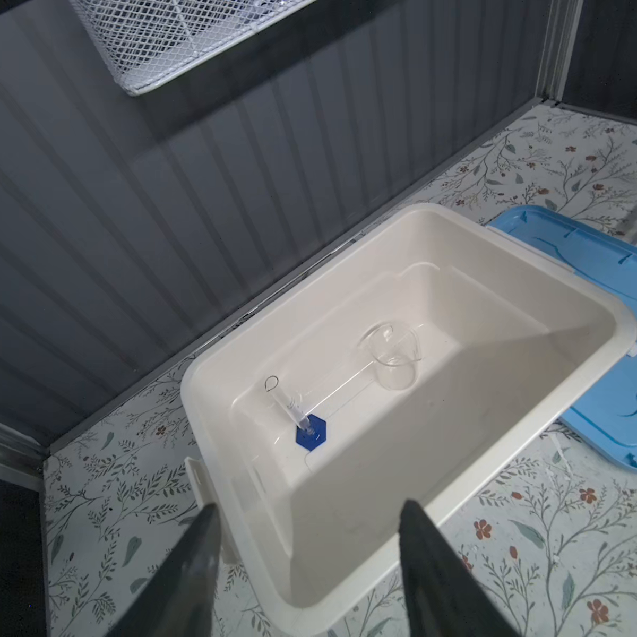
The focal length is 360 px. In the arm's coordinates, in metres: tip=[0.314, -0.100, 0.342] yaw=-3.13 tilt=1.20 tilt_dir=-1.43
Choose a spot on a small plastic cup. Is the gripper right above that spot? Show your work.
Small plastic cup: pixel (390, 343)
Where the gripper would land: (414, 614)
Gap right in the image ≈ 0.025 m, ignoring height (the point only appears left of the landing spot because of the viewpoint)
Gap up in the image ≈ 0.275 m
Image right, in the arm's axes = (cos(yaw), sin(yaw)) = (cos(-3.13), sin(-3.13)) = (-1.000, -0.012)
Image up, in the arm's axes = (-sin(yaw), cos(yaw)) = (0.012, -1.000)
Move = gap right × image right + gap up × image up = 0.025 × (-1.000, -0.012) + 0.275 × (0.012, -1.000) = (-0.022, -0.275) m
Goal = tip + move = (0.314, -0.100) + (-0.022, -0.275) = (0.292, -0.375) m
Length of the move = √((-0.022)² + (-0.275)²) = 0.276 m
Lined up (within 0.02 m)? 0.276 ≥ 0.02, so no
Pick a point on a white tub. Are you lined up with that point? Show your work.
White tub: pixel (525, 333)
Where the gripper would land: (414, 614)
Gap right in the image ≈ 0.156 m
Gap up in the image ≈ 0.197 m
Image right, in the arm's axes = (cos(yaw), sin(yaw)) = (cos(-3.13), sin(-3.13)) = (-1.000, -0.012)
Image up, in the arm's axes = (-sin(yaw), cos(yaw)) = (0.012, -1.000)
Move = gap right × image right + gap up × image up = 0.156 × (-1.000, -0.012) + 0.197 × (0.012, -1.000) = (-0.154, -0.199) m
Goal = tip + move = (0.314, -0.100) + (-0.154, -0.199) = (0.160, -0.299) m
Length of the move = √((-0.154)² + (-0.199)²) = 0.252 m
Lined up (within 0.02 m)? 0.252 ≥ 0.02, so no
